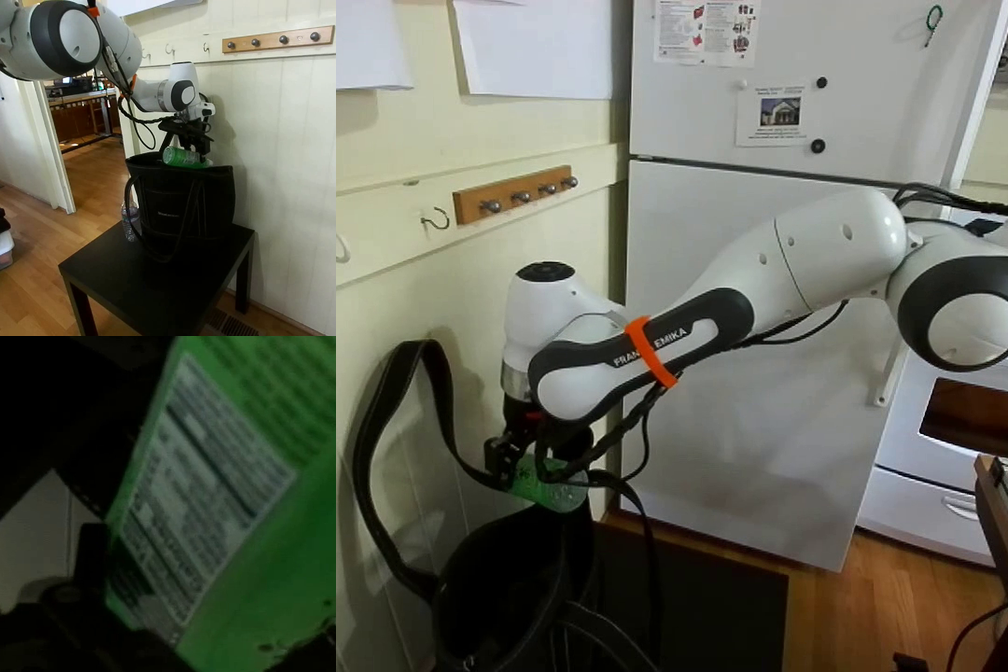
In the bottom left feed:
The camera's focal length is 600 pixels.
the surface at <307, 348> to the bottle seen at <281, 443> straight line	0.017 m
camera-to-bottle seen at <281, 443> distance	0.099 m
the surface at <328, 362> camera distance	0.087 m
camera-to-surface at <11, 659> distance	0.112 m
